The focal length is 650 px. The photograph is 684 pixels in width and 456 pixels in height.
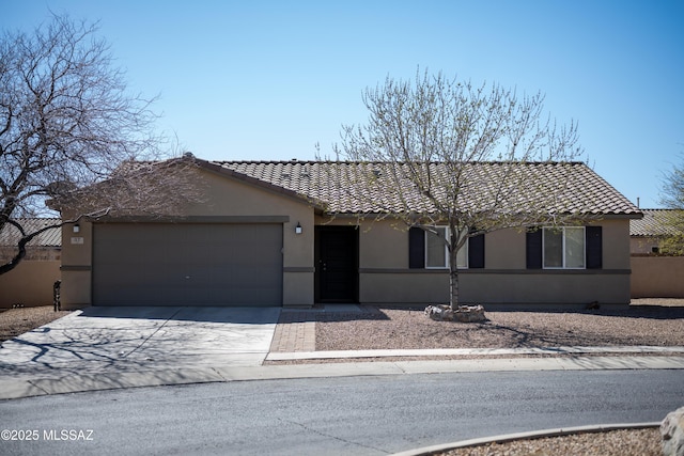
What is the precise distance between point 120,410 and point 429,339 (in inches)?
276

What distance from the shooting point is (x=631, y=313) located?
18031 mm

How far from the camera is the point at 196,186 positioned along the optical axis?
1755 centimetres

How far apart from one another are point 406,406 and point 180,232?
1094 cm

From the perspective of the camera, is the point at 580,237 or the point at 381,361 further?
the point at 580,237

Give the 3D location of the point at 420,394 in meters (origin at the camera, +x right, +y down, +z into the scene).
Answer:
(1.10, 2.33, 9.12)

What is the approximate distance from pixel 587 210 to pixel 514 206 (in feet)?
11.4

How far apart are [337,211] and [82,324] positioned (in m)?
7.10

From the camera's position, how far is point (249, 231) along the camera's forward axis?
17766 mm

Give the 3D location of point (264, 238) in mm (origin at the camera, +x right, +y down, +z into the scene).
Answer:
(-2104, 290, 17750)

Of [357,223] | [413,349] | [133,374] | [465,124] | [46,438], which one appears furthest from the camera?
[357,223]

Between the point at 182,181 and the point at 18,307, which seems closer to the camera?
the point at 182,181

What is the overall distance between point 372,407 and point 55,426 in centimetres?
380

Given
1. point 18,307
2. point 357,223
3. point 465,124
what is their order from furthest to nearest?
1. point 18,307
2. point 357,223
3. point 465,124

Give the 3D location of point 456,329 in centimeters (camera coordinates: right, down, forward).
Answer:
(255, 226, 1452)

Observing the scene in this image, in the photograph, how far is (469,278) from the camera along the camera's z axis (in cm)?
1909

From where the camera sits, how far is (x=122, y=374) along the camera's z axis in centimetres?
1049

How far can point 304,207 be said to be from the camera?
1770cm

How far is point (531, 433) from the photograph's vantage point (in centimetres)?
702

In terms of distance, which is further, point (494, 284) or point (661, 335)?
point (494, 284)

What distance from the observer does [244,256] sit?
58.1 feet

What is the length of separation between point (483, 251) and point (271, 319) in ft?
22.8

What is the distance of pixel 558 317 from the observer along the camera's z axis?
16781 millimetres
